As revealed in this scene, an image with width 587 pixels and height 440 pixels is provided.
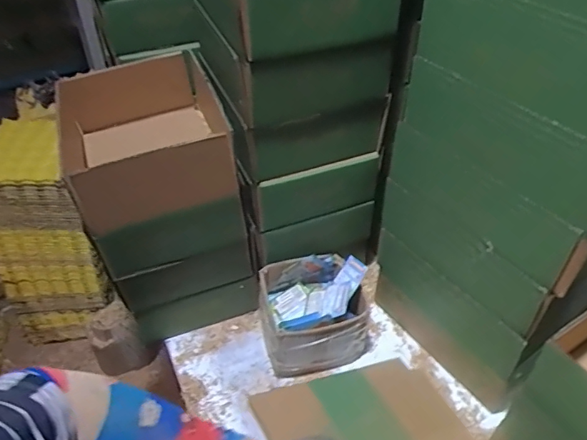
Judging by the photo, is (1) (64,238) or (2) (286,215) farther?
(1) (64,238)

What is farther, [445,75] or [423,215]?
[423,215]

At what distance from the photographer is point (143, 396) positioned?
0.44 metres

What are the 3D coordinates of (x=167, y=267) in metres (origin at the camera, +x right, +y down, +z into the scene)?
(-0.171, 0.064, 0.668)

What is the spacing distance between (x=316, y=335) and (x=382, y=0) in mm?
431

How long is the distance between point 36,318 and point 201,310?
37.95 inches

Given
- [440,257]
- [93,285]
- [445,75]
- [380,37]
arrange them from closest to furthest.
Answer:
[445,75]
[380,37]
[440,257]
[93,285]

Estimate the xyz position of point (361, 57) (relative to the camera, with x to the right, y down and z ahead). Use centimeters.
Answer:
(8.2, -19.5, 59.1)

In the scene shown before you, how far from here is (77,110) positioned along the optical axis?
27.72 inches

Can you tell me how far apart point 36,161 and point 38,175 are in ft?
0.15

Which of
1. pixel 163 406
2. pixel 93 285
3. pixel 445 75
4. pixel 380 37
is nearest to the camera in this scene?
pixel 163 406

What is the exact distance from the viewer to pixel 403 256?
709mm

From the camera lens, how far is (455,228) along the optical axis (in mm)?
599

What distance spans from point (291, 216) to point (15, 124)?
920mm

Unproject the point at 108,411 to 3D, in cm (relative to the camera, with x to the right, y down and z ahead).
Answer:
(-15.5, 16.0, 41.3)

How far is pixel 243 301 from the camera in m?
0.80

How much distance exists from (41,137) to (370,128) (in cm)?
92.7

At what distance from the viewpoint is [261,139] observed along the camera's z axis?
0.62 meters

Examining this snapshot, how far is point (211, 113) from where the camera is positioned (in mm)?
820

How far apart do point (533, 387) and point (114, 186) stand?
500 mm

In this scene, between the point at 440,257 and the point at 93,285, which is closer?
the point at 440,257

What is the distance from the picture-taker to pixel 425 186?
61.6cm

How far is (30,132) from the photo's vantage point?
1.25m
